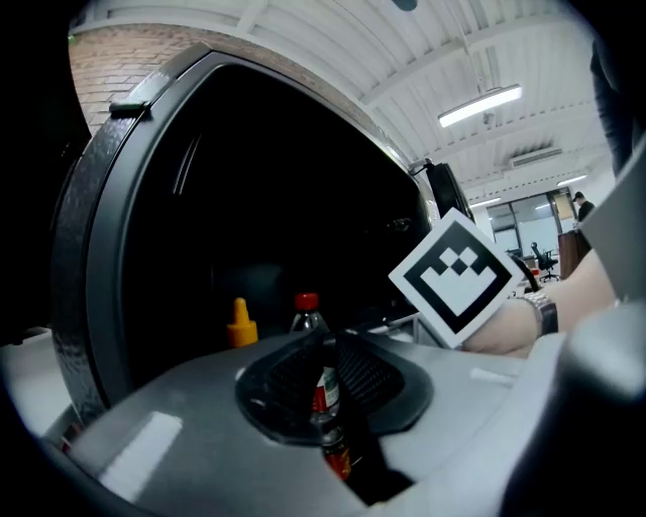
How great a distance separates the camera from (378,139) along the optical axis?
162 mm

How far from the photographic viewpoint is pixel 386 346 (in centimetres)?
6.9

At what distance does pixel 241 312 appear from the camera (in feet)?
0.44

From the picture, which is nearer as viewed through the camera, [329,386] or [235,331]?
[235,331]

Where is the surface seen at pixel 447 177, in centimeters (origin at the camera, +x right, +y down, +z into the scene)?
(21.3, -13.8, 21.0)

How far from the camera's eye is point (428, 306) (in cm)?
8.3

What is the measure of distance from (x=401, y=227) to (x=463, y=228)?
0.18 m

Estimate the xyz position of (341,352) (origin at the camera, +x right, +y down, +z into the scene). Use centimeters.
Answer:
(1.0, 6.8, 9.5)

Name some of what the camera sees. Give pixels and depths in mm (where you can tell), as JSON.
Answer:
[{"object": "dark fridge", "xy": [95, 264]}, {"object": "bottle", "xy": [306, 313], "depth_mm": 183}]

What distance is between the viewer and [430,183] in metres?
0.24

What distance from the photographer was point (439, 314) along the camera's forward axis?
3.08 inches

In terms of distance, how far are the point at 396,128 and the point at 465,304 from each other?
2.74 meters

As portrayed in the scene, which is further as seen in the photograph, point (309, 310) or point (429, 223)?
point (429, 223)

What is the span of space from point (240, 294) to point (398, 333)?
0.33 meters

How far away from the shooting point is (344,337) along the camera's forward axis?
0.308 ft

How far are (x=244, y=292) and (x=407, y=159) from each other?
247.8 centimetres

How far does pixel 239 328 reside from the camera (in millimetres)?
125

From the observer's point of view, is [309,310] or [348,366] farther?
[309,310]
